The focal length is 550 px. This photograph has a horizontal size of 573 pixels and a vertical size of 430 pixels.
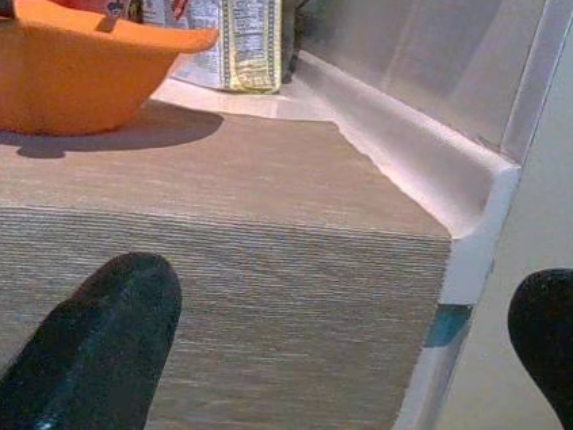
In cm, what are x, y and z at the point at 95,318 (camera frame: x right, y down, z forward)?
(-2.5, 1.4, 7.3)

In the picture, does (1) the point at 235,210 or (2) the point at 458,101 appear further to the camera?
(2) the point at 458,101

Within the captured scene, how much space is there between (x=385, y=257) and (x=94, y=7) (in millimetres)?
367

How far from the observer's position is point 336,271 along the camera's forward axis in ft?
0.796

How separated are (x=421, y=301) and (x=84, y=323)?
0.676 feet

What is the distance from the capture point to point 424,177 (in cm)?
30.3

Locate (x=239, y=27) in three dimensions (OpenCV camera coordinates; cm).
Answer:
(-4.6, -18.1, 54.5)

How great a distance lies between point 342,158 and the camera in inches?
13.91

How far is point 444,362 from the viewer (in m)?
0.288

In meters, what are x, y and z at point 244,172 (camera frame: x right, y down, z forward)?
(-0.022, -0.022, 0.294)

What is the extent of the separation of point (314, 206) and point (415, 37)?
18.4 centimetres

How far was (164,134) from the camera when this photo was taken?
0.351 m

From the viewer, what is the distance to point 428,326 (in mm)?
263

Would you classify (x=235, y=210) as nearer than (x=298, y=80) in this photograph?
Yes

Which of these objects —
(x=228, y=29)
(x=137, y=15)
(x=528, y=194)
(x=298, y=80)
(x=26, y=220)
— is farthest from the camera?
(x=298, y=80)

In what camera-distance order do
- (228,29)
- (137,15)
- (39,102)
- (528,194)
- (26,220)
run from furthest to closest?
(137,15), (228,29), (39,102), (528,194), (26,220)

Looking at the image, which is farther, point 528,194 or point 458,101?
point 458,101

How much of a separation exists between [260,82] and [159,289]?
1.678ft

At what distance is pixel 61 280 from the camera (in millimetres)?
227

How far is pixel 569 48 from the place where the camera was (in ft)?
0.733

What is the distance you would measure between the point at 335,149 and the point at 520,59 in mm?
144

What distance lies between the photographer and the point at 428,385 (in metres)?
0.297

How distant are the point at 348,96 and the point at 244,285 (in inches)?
11.61
